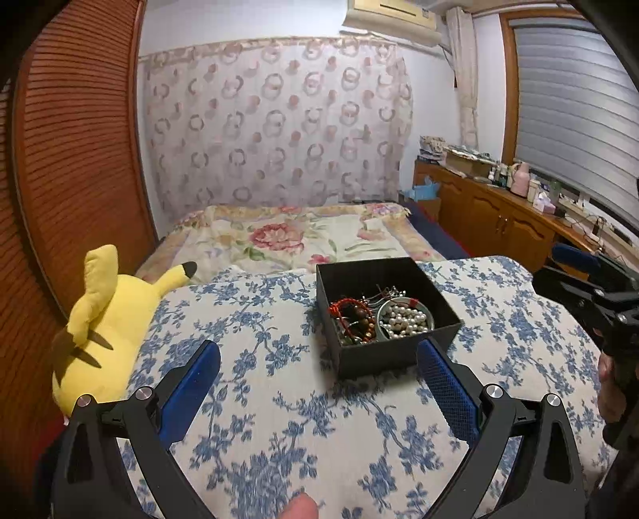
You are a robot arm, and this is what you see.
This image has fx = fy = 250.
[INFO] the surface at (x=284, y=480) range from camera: 141 millimeters.
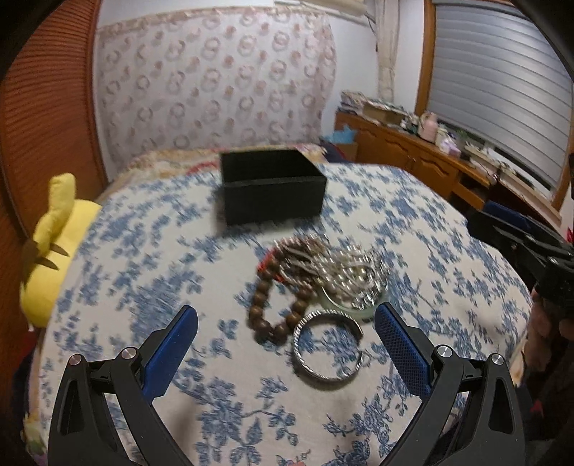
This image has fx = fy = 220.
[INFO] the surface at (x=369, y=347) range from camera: 160 millimeters.
